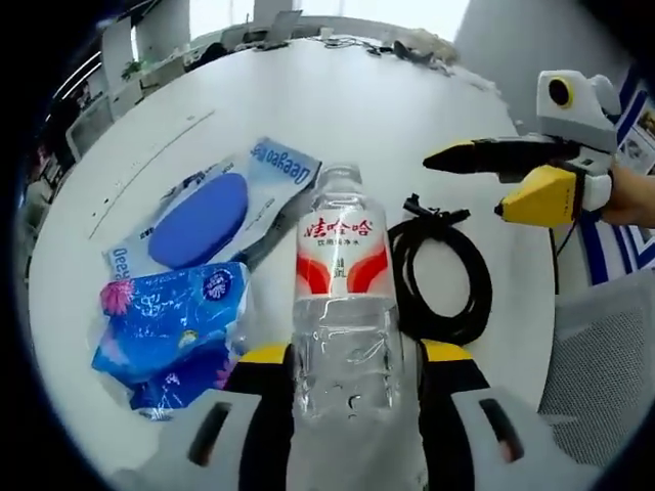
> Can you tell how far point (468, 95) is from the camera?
Roughly 48.3 cm from the viewpoint.
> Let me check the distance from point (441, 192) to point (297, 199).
Roughly 15.1 cm.
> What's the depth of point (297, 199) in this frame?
The depth is 16.5 cm.
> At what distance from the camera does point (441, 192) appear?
Its depth is about 21.4 cm.
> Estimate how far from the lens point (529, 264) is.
Its depth is about 19.0 cm.
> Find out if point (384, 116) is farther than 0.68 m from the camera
no
